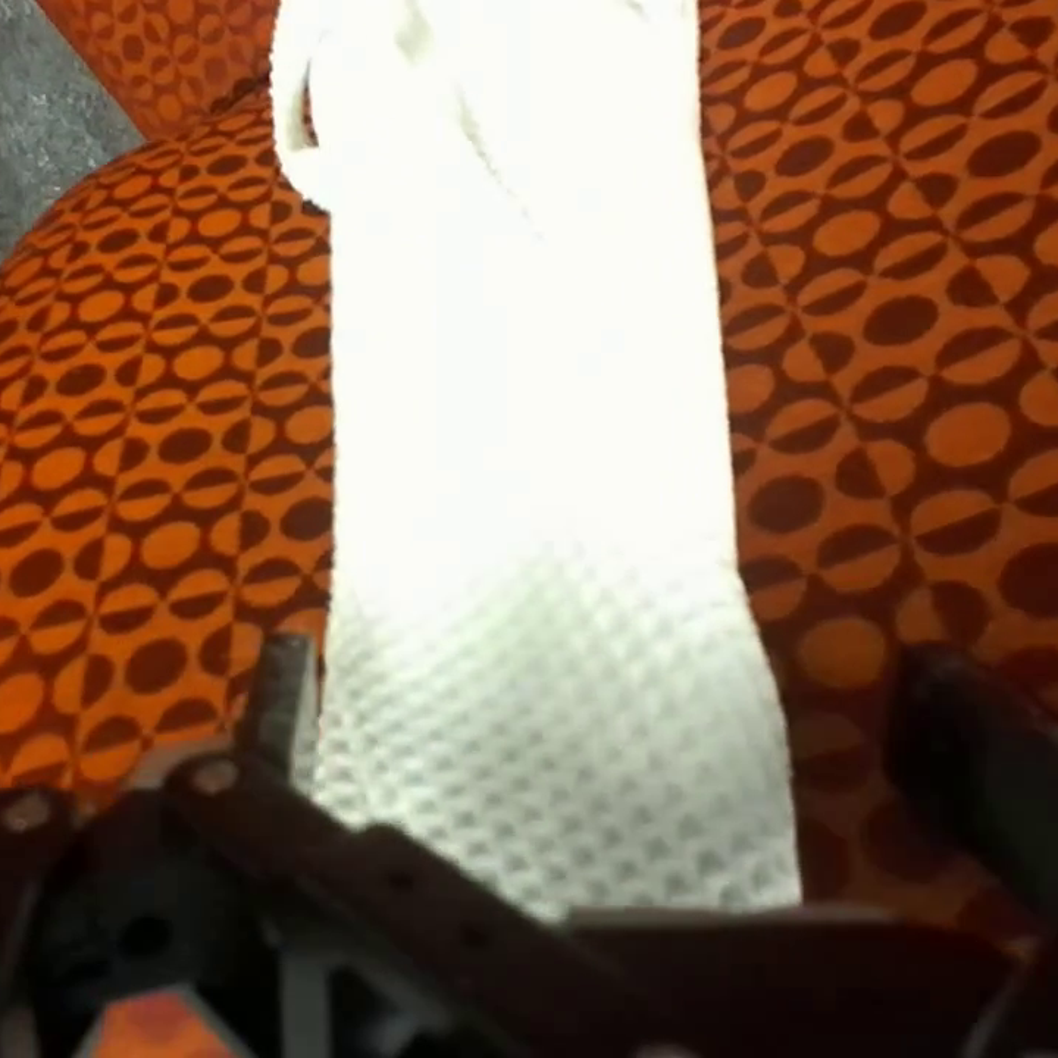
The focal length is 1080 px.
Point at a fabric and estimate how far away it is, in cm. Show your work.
Pixel: (537, 440)
Opposite edges: (335, 466), (730, 443)
Apparent size = √((730 - 335)² + (466 - 443)²) = 396 px
Physical size ≈ 7.3 cm
Distance from the camera = focal length × physical size / apparent size = 1080 × 7.3 / 396 = 19.9 cm
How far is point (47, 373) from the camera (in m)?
0.283
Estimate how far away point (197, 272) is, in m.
0.286
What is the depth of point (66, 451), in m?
0.260
